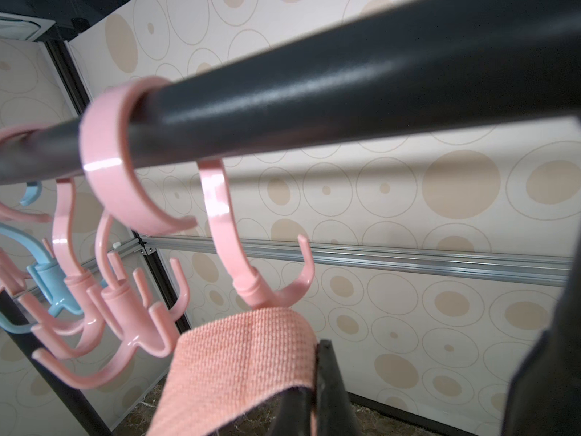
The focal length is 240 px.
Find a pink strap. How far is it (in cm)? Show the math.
Position in the image: (246, 356)
Endpoints: (205, 324), (243, 413)
Span in the image = √((243 - 205)² + (413 - 324)²) = 97 px
Actual span ≈ 3.4 cm
Distance from the camera = focal length · actual span / span in the image = 240 · 3.4 / 97 = 8.4 cm
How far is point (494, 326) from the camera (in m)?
0.448
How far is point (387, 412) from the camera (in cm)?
62.2
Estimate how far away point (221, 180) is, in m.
0.083
